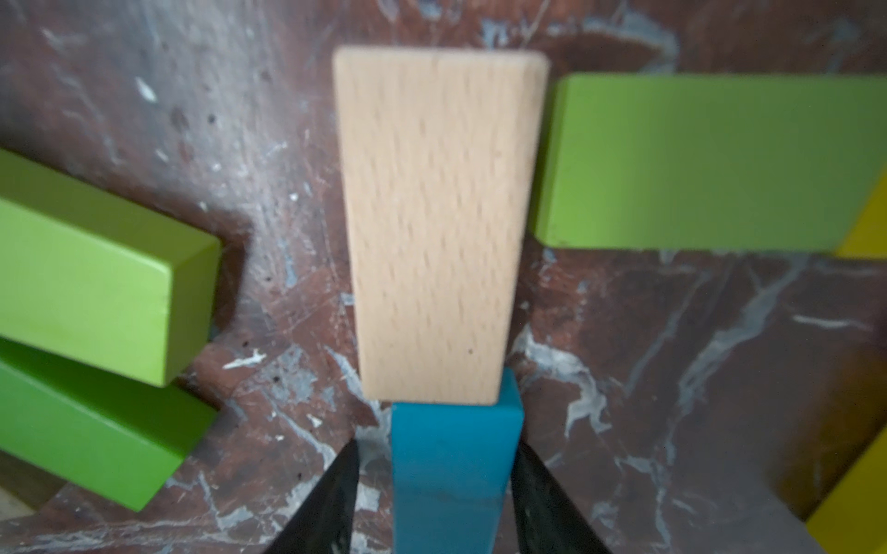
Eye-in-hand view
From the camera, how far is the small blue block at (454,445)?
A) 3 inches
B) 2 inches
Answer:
A) 3 inches
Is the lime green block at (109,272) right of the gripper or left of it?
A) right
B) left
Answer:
B) left
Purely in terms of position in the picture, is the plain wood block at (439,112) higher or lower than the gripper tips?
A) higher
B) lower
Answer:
A) higher
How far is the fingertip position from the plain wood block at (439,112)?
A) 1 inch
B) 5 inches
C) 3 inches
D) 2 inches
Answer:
C) 3 inches
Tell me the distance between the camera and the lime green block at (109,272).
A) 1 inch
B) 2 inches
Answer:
B) 2 inches
